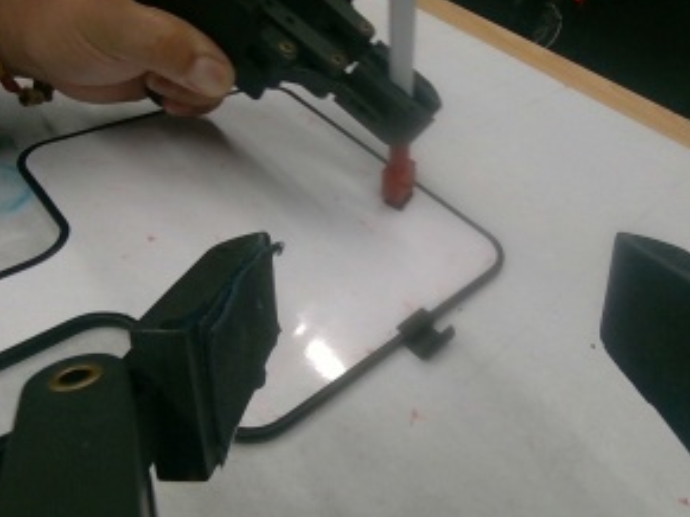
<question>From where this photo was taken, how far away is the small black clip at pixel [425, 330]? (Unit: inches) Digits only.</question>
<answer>8.4</answer>
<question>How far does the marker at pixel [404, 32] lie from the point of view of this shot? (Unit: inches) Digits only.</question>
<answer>8.0</answer>
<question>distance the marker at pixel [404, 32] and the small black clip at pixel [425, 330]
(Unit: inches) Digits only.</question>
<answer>4.8</answer>
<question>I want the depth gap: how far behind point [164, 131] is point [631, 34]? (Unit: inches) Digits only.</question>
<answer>49.2</answer>
